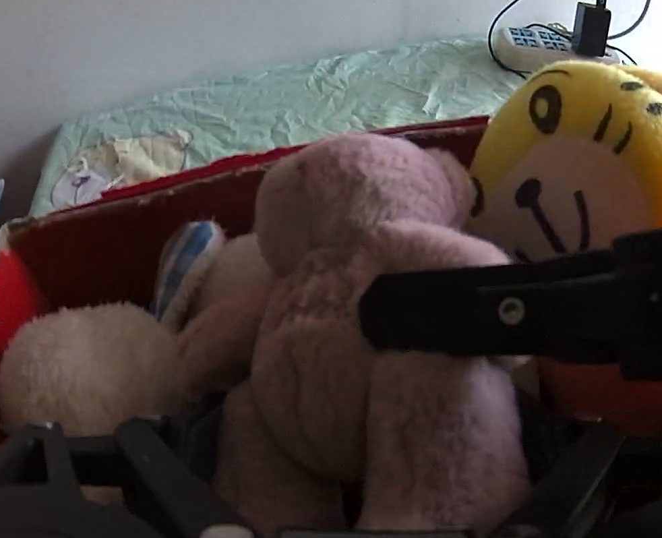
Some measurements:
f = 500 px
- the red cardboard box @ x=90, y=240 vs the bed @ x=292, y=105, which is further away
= bed
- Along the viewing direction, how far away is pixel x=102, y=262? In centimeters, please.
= 21.1
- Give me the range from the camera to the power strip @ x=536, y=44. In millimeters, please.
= 562
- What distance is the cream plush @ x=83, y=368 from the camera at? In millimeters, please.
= 134
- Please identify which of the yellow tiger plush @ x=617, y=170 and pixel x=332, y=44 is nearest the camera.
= yellow tiger plush @ x=617, y=170
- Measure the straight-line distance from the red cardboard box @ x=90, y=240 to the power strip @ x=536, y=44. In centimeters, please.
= 58.4
